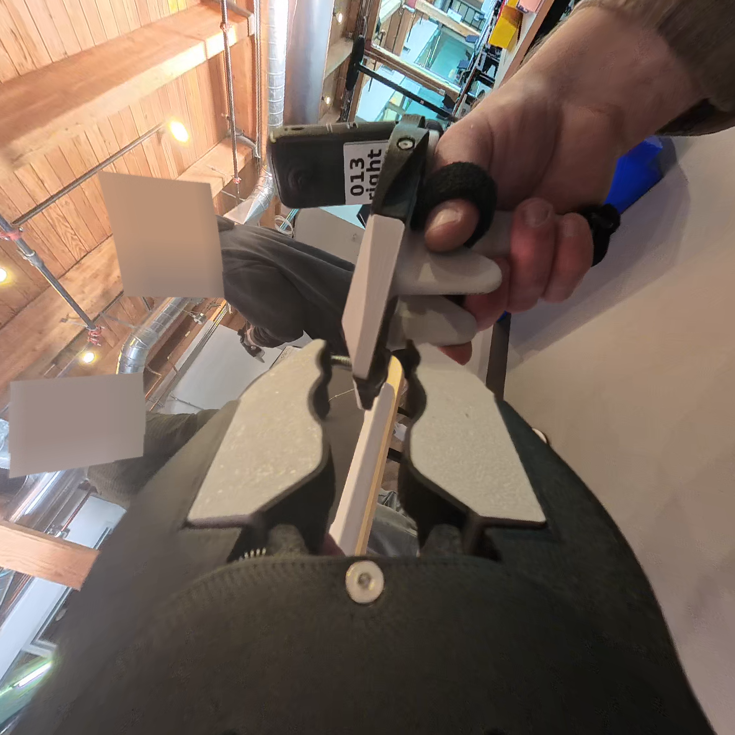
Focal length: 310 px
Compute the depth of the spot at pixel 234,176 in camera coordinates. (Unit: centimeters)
375.6 centimeters, roughly.
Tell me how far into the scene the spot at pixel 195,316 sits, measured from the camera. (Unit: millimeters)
3658 millimeters or so.
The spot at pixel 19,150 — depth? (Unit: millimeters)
1759 millimeters.
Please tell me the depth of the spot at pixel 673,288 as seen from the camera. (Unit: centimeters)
Maybe 25.5 centimeters.
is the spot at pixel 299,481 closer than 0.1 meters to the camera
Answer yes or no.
Yes
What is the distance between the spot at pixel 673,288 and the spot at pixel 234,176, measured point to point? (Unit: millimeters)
Just about 4568 millimeters.
